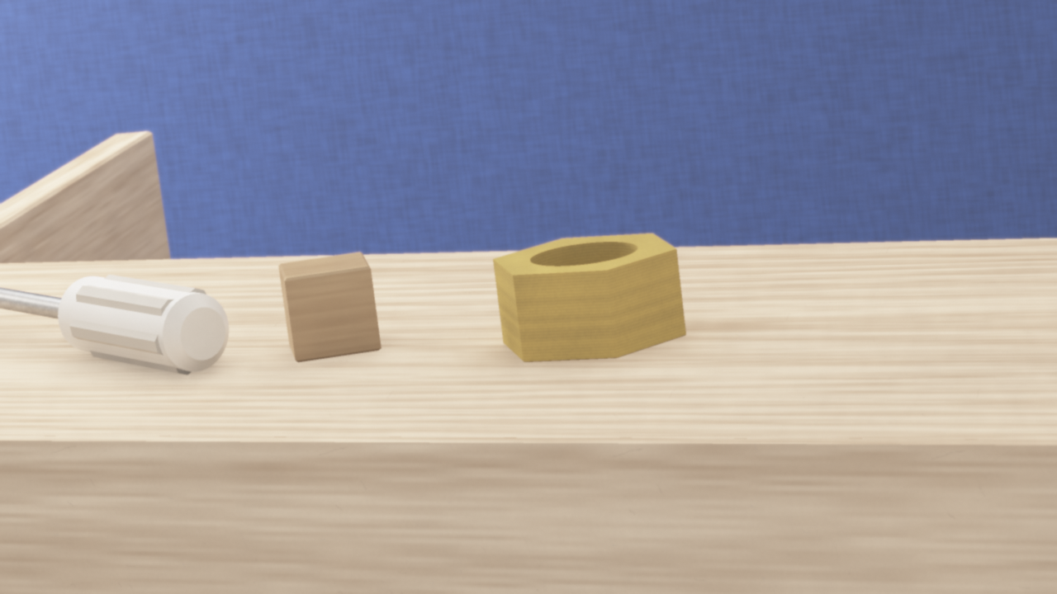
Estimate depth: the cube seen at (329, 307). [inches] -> about 31.0 in
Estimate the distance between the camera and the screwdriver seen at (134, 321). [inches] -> about 31.2 in
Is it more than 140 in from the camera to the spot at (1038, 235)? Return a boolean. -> false
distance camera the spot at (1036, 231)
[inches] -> about 57.0 in
